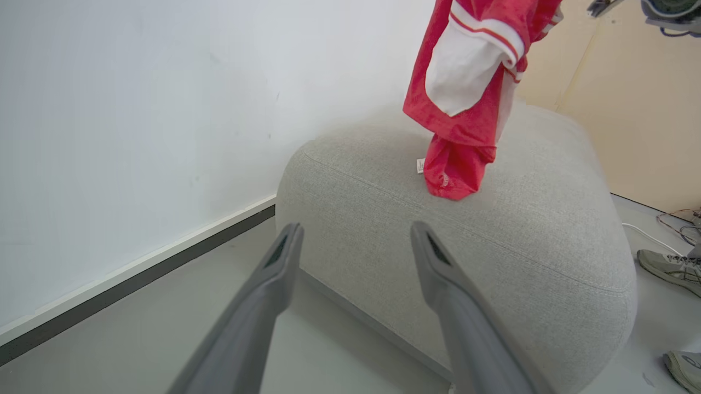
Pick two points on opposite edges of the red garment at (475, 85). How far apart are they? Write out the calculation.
True span ≈ 13.2 cm
Endpoints: (417, 58), (511, 103)
Span in pixels = √((511 − 417)² + (103 − 58)²) = 104 px
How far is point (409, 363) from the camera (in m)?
0.510
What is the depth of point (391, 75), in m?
1.035
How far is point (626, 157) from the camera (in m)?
1.179
